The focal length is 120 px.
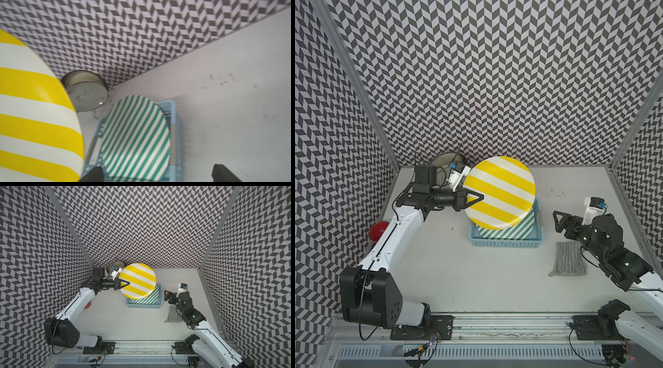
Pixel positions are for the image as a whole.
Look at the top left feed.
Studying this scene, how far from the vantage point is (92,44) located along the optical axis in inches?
20.82

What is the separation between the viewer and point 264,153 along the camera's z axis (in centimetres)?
22.5

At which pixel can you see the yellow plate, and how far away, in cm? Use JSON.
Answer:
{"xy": [19, 108], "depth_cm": 16.1}

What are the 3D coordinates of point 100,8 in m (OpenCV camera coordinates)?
(-0.155, -0.265, 0.433)

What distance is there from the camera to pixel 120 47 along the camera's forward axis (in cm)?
53.9

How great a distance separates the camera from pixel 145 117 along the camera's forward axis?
0.335 metres

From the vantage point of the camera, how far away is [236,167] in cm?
23.3

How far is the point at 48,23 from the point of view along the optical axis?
1.554ft

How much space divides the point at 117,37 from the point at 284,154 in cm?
55.8

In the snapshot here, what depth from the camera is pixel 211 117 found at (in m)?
0.311

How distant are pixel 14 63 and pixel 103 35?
1.287 feet

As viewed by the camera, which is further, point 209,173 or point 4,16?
point 4,16

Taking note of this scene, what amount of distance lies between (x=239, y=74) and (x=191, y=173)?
0.890 feet

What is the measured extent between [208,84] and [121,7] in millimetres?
371

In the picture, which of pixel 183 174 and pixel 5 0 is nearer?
pixel 183 174

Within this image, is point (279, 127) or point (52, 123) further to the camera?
point (279, 127)

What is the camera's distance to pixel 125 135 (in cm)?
35.2

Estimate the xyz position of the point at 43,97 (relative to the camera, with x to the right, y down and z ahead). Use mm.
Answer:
(-135, 9, 161)
